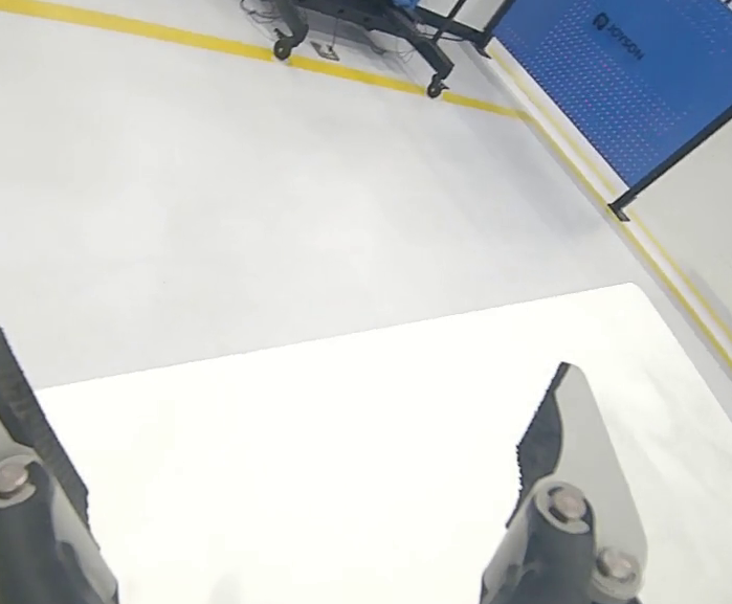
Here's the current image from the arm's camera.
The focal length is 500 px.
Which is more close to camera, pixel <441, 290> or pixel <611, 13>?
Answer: Pixel <441, 290>.
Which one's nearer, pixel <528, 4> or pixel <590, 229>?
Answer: Pixel <590, 229>.
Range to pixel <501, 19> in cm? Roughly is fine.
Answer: Approx. 377 centimeters.
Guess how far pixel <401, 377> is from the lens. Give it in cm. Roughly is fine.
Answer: Approx. 45 centimeters.
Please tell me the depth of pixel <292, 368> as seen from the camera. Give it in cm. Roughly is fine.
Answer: Approx. 38 centimeters.
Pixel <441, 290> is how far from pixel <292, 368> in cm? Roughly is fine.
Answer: Approx. 141 centimeters.
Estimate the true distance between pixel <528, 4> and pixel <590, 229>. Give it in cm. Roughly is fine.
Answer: Approx. 177 centimeters.
